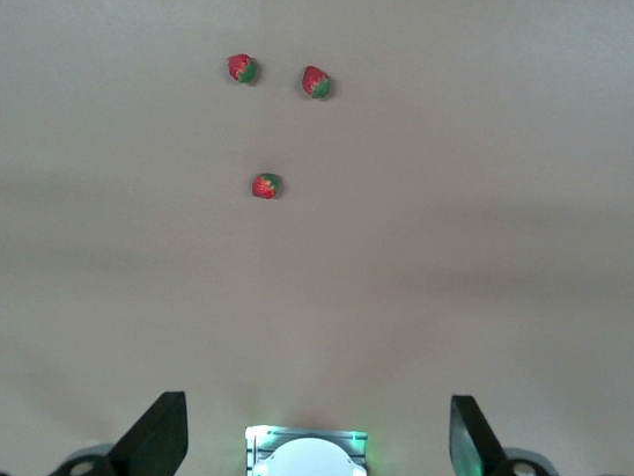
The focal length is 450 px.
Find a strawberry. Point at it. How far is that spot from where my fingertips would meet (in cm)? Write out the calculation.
Where the fingertips would meet: at (322, 403), depth: about 16.4 cm
Strawberry: at (317, 82), depth: about 52.8 cm
Ahead = object depth - fingertip depth = 52.8 - 16.4 = 36.4 cm
Right of the fingertips: about -3.0 cm
Down from the fingertips: about -24.6 cm
Total distance = sqrt(ahead^2 + right^2 + down^2) = sqrt(36.4^2 + (-3.0)^2 + (-24.6)^2) = 44.0 cm
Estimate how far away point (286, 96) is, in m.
0.55
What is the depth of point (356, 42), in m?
0.53
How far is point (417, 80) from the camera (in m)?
0.55
